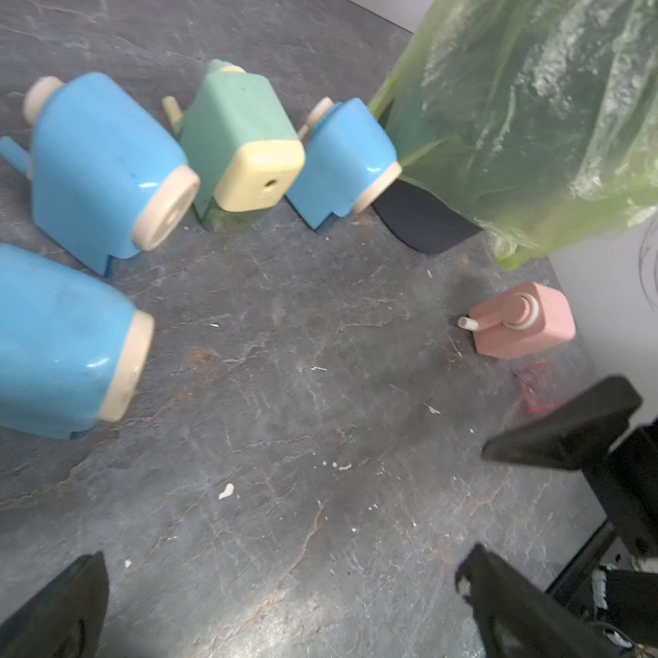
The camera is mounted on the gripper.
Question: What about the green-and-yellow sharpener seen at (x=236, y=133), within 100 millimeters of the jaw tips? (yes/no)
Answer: No.

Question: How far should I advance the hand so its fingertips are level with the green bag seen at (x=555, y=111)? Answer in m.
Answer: About 0.218 meters.

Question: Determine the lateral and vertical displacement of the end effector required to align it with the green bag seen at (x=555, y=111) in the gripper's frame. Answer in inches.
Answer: Right by 6.7 inches and up by 4.1 inches.

